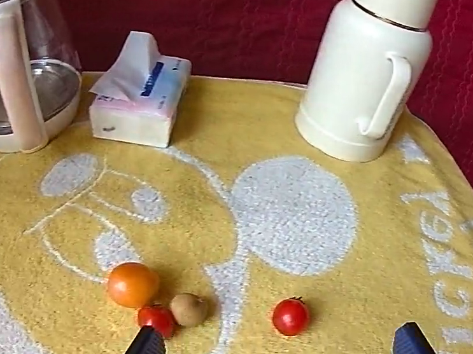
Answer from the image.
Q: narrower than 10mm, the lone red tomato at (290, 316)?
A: No
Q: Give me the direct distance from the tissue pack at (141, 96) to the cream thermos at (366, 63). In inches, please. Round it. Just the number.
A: 10
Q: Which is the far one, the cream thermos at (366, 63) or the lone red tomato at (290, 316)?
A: cream thermos
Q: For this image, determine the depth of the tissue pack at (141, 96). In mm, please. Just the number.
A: 394
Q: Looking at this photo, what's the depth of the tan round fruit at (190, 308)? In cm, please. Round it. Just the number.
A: 29
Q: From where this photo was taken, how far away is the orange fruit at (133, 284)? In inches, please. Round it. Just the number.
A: 11
